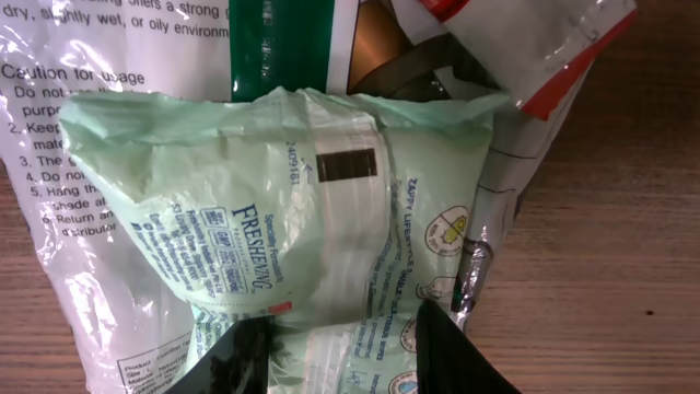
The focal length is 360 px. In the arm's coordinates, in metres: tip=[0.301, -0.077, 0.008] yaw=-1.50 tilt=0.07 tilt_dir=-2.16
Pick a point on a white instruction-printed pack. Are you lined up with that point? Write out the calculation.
White instruction-printed pack: pixel (46, 188)
Going straight down, the gripper lands at: (347, 322)
Offset right in the image: about -0.066 m
Offset up in the image: about 0.039 m
Image right, in the arm's axes = (cos(yaw), sin(yaw)) = (cos(-1.50), sin(-1.50)) = (0.071, -0.997)
Image up, in the arm's axes = (-sin(yaw), cos(yaw)) = (0.997, 0.071)
Move = offset right * image right + offset up * image up = -0.066 * (0.071, -0.997) + 0.039 * (0.997, 0.071) = (0.034, 0.069) m
Target = tip + move = (0.301, -0.077) + (0.034, 0.069) = (0.335, -0.008) m
Length of the move = sqrt(0.034^2 + 0.069^2) = 0.077 m
Lined up (within 0.02 m)? 0.077 >= 0.02, so no
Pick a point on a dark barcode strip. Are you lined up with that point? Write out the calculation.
Dark barcode strip: pixel (345, 165)
Going straight down, the gripper lands at: (347, 322)
Offset right in the image: about -0.001 m
Offset up in the image: about 0.049 m
Image right, in the arm's axes = (cos(yaw), sin(yaw)) = (cos(-1.50), sin(-1.50)) = (0.071, -0.997)
Image up, in the arm's axes = (-sin(yaw), cos(yaw)) = (0.997, 0.071)
Move = offset right * image right + offset up * image up = -0.001 * (0.071, -0.997) + 0.049 * (0.997, 0.071) = (0.049, 0.004) m
Target = tip + move = (0.301, -0.077) + (0.049, 0.004) = (0.350, -0.073) m
Length of the move = sqrt(0.049^2 + 0.004^2) = 0.049 m
Lined up (within 0.02 m)? 0.049 >= 0.02, so no
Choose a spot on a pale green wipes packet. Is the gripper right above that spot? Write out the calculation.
Pale green wipes packet: pixel (273, 208)
Going straight down, the gripper lands at: (347, 322)
Offset right in the image: about -0.013 m
Offset up in the image: about 0.043 m
Image right, in the arm's axes = (cos(yaw), sin(yaw)) = (cos(-1.50), sin(-1.50)) = (0.071, -0.997)
Image up, in the arm's axes = (-sin(yaw), cos(yaw)) = (0.997, 0.071)
Move = offset right * image right + offset up * image up = -0.013 * (0.071, -0.997) + 0.043 * (0.997, 0.071) = (0.042, 0.016) m
Target = tip + move = (0.301, -0.077) + (0.042, 0.016) = (0.343, -0.061) m
Length of the move = sqrt(0.042^2 + 0.016^2) = 0.045 m
Lined up (within 0.02 m)? 0.045 >= 0.02, so no
